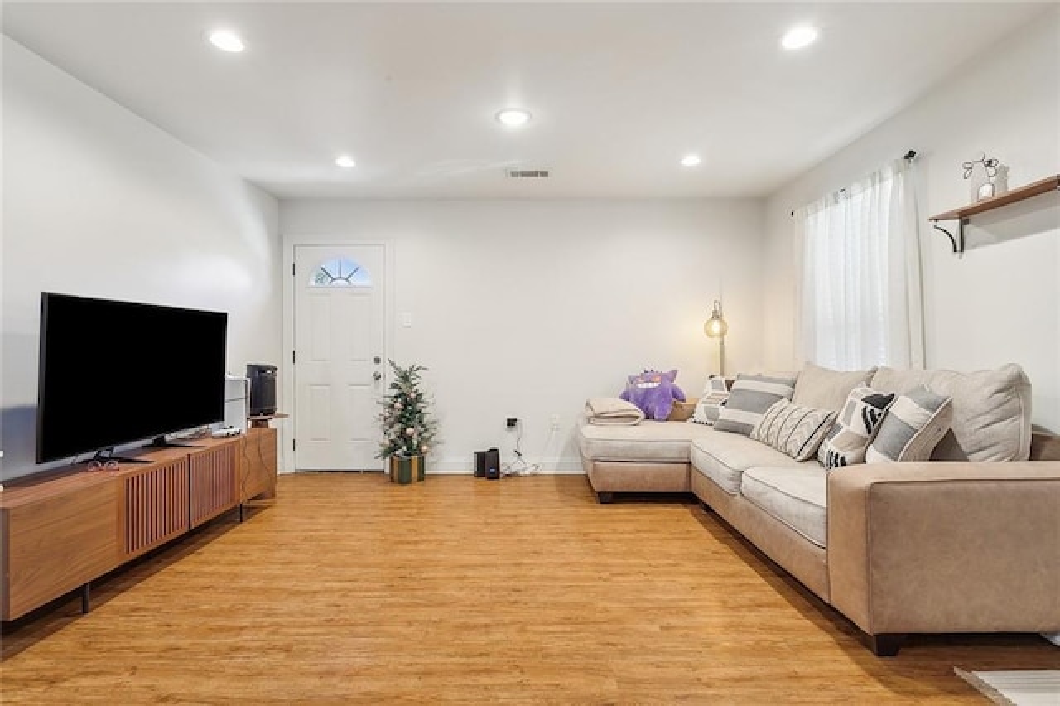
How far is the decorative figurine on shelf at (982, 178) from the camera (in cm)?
239.8
